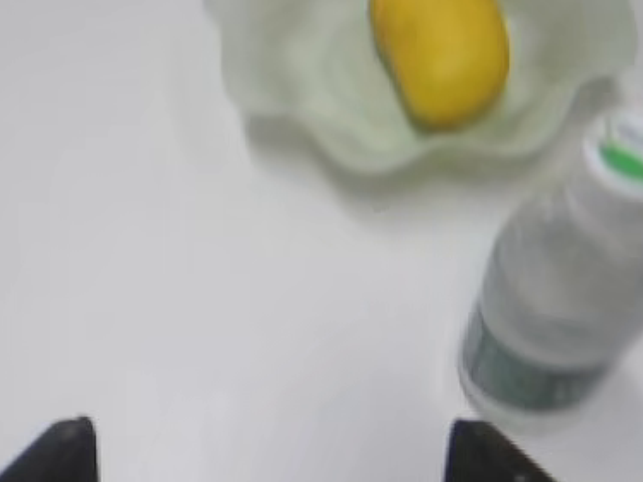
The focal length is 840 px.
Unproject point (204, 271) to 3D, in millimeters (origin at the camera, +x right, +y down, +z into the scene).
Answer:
(-56, 15, 400)

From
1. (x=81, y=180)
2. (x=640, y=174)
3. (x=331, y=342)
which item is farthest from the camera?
(x=81, y=180)

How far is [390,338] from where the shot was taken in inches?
15.01

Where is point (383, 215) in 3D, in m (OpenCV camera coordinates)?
(0.030, -0.013, 0.416)

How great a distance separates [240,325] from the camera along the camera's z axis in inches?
15.16

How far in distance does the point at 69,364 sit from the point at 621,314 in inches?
9.27

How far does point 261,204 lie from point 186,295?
0.062 meters

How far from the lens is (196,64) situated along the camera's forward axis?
18.50 inches

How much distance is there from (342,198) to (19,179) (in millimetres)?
168

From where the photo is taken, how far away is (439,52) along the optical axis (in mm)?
409

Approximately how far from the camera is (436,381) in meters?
0.370

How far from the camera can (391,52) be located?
434 millimetres

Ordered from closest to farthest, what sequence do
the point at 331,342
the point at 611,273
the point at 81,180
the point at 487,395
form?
1. the point at 611,273
2. the point at 487,395
3. the point at 331,342
4. the point at 81,180

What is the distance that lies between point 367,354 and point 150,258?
11.5 centimetres

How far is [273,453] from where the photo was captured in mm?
353

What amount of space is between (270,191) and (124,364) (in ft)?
0.374

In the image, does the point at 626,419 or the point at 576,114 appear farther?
the point at 576,114

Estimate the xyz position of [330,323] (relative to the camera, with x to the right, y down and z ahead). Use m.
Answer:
(0.004, 0.038, 0.385)

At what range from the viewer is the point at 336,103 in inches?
17.80

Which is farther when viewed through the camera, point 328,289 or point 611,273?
point 328,289

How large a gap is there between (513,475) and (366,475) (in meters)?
0.258

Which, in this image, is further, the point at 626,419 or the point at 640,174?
the point at 626,419

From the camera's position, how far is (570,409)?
0.330 m
